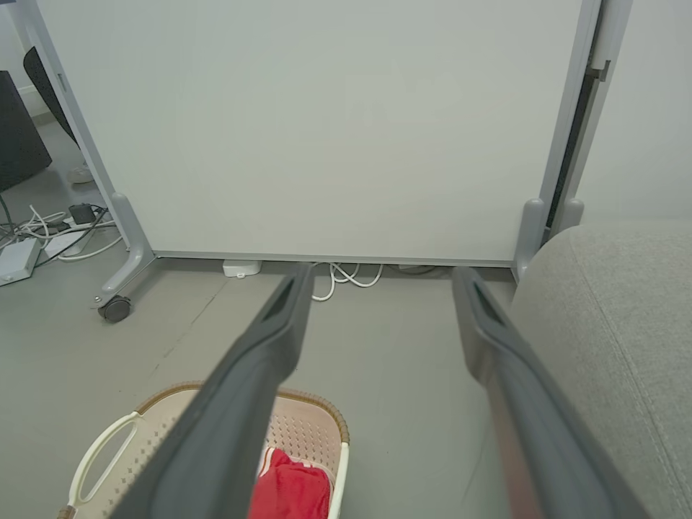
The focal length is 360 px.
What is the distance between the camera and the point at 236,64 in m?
0.66

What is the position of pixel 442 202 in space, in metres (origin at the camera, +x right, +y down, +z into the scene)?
(0.206, -0.124, 0.738)

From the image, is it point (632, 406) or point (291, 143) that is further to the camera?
point (291, 143)

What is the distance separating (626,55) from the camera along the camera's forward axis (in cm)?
51.8

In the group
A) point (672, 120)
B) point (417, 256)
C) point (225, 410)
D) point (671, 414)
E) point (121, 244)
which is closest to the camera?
point (225, 410)

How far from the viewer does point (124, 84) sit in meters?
0.72

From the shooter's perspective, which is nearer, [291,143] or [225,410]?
[225,410]

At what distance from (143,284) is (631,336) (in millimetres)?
1053

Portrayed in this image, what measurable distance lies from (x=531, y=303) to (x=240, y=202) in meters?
0.66

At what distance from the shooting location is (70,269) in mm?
1083

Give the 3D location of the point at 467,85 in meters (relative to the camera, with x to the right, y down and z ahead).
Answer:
(0.215, -0.311, 0.600)

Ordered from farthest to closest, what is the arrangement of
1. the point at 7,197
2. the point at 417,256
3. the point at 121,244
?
the point at 7,197 → the point at 121,244 → the point at 417,256

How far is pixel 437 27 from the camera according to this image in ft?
1.83

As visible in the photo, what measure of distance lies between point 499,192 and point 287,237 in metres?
0.49

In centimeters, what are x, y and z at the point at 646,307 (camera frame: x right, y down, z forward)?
(26.9, 4.3, 28.3)

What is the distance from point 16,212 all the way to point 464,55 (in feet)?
5.88

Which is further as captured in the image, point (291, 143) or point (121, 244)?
point (121, 244)

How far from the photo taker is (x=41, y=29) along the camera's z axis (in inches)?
27.02

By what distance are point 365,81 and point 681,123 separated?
580mm

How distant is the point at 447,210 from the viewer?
2.454 ft

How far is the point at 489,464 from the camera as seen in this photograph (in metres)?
0.51

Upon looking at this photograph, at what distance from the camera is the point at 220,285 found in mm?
952

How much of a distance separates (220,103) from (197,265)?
489 millimetres
